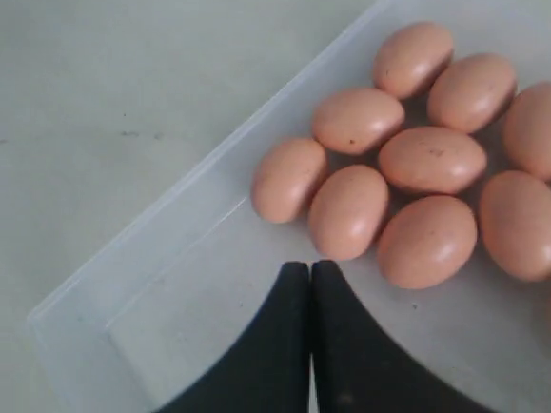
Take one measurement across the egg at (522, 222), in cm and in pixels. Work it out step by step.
Actual span ~ 5.4 cm
Endpoints: (498, 174), (549, 276)
Span in pixels = sqrt((549 - 498)**2 + (276 - 174)**2) = 114 px
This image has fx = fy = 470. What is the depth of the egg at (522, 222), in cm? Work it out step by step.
Distance = focal length * actual span / span in pixels = 470 * 5.4 / 114 = 22.3 cm
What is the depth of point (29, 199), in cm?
35.8
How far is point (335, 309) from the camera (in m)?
0.091
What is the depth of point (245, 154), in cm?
32.7
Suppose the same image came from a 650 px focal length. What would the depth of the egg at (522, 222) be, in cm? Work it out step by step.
Distance = focal length * actual span / span in pixels = 650 * 5.4 / 114 = 30.8 cm
